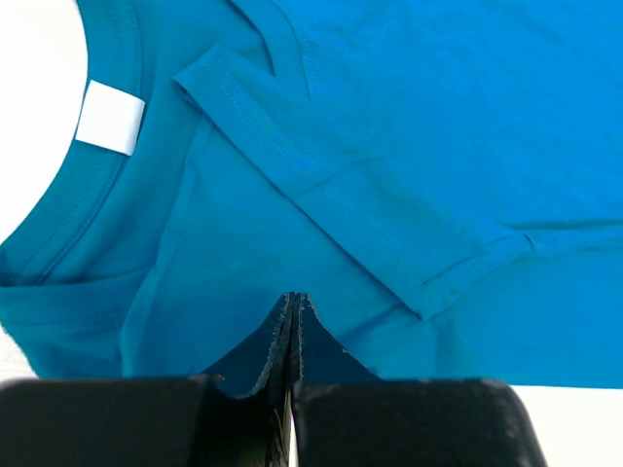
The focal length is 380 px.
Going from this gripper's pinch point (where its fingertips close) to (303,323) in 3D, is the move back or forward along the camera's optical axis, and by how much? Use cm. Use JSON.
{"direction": "back", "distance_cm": 3.9}

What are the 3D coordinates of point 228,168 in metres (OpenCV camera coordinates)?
(-0.042, -0.032, 0.179)

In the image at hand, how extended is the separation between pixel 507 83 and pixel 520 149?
0.038m

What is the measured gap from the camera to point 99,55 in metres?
0.165

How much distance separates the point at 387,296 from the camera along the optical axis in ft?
0.644

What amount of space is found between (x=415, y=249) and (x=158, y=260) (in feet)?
0.418

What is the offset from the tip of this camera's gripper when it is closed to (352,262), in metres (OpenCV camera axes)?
(0.026, -0.011, 0.045)

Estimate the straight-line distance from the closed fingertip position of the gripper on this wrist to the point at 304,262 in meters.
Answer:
0.040

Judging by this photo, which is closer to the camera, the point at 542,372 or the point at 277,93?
the point at 277,93

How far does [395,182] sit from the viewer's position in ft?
0.654

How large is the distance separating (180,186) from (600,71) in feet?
0.839

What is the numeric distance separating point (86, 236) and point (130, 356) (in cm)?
5.5

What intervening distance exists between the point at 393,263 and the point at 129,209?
12.9cm

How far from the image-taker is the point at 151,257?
171 millimetres

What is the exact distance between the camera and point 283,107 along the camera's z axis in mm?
185

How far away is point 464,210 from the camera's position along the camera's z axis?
20.9 centimetres

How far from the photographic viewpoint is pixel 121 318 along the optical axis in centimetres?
16.6

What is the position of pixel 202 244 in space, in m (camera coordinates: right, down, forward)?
(-0.053, 0.004, 0.175)

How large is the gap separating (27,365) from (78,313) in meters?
0.032

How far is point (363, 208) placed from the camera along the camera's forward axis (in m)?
0.195

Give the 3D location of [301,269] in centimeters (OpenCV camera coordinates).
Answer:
(-0.8, 1.6, 18.6)

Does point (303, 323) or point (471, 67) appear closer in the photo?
point (303, 323)

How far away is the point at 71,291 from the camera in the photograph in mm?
158

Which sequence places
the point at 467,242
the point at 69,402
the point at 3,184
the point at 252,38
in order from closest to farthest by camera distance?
1. the point at 69,402
2. the point at 3,184
3. the point at 252,38
4. the point at 467,242

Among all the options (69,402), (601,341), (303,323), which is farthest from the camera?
(601,341)

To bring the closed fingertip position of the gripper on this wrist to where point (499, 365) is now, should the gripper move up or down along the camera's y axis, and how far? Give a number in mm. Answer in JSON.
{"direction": "down", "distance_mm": 48}

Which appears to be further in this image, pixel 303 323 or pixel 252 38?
pixel 252 38
